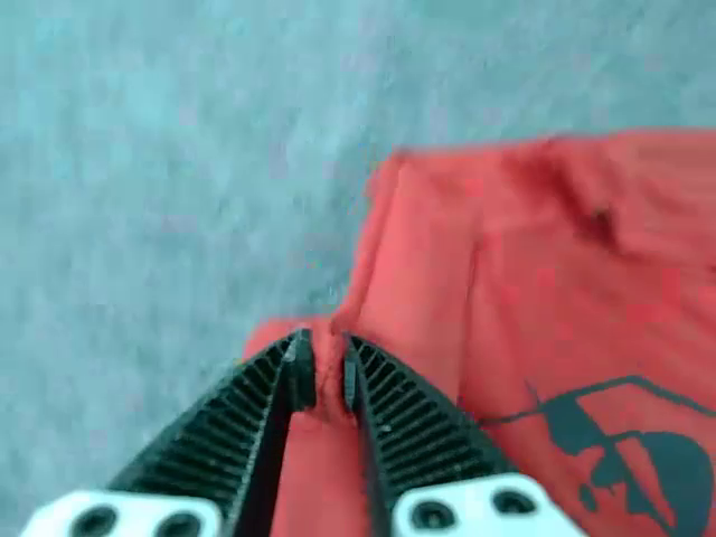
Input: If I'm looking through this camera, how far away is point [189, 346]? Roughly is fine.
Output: about 0.18m
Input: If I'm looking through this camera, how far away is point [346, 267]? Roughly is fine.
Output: about 0.19m
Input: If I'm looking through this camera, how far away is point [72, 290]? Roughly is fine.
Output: about 0.18m
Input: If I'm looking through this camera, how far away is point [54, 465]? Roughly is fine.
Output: about 0.17m
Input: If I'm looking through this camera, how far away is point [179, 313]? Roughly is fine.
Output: about 0.18m
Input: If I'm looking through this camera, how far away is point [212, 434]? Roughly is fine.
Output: about 0.09m
